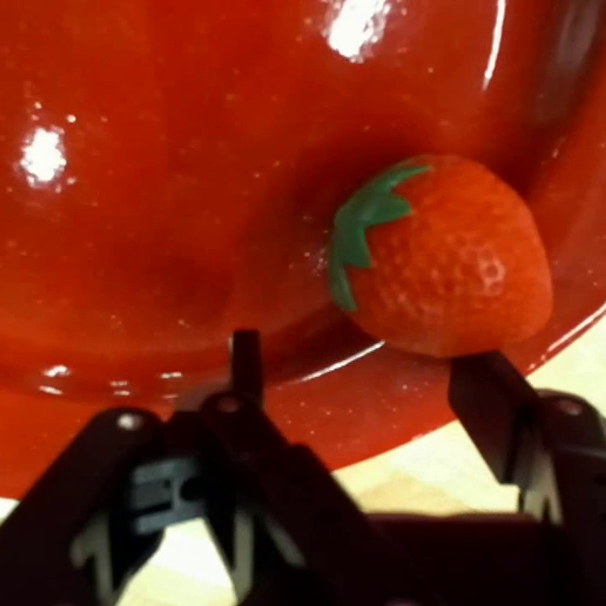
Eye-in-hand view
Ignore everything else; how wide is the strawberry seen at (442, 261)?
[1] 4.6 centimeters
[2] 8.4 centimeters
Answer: 1
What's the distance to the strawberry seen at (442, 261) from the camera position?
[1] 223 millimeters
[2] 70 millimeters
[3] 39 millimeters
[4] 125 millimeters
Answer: 4
